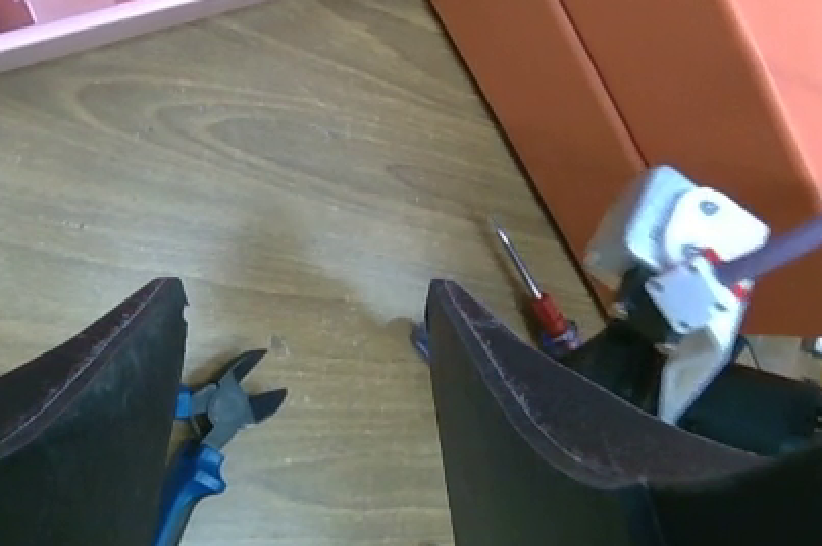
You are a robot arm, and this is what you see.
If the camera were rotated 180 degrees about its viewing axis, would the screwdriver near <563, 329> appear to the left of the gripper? Yes.
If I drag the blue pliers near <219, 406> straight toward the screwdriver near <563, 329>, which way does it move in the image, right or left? Right.
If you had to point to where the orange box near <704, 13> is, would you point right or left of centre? Right.
